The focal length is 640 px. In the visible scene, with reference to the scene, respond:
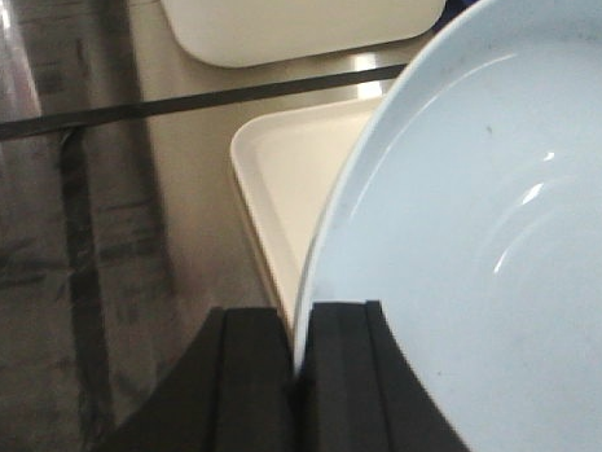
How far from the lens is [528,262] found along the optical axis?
0.524 feet

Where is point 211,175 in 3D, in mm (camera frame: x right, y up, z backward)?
(-59, 34, -420)

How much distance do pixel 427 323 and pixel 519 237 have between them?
3.3 cm

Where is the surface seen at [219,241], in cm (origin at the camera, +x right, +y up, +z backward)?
(-4.9, -0.9, -38.6)

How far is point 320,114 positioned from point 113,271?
0.582 ft

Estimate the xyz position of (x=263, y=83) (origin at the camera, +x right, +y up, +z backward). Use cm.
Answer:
(-2.8, 10.8, -47.9)

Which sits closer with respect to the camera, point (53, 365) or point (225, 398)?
point (225, 398)

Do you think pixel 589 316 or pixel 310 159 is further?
pixel 310 159

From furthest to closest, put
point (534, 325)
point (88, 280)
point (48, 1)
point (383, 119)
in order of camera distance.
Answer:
point (48, 1) → point (88, 280) → point (534, 325) → point (383, 119)

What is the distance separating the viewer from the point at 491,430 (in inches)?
6.06

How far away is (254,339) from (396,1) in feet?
1.388

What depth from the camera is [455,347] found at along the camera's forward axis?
5.97 inches

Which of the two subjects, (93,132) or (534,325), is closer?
(534,325)

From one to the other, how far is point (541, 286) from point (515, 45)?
0.195ft

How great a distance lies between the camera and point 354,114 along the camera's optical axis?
0.453m

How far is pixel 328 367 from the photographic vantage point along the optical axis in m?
0.096

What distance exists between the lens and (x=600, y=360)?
0.544 feet

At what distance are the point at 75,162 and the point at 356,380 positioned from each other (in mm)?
369

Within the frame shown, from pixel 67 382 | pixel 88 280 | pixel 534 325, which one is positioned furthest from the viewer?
pixel 88 280

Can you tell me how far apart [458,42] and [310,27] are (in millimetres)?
348

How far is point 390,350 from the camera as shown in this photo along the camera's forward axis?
101 mm

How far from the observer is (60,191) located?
1.325 ft

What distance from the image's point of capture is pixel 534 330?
0.524 ft
